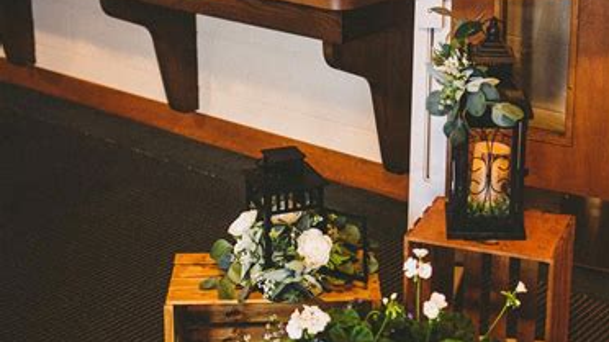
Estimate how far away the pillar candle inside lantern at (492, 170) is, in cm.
248.2
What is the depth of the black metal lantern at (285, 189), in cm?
250.4
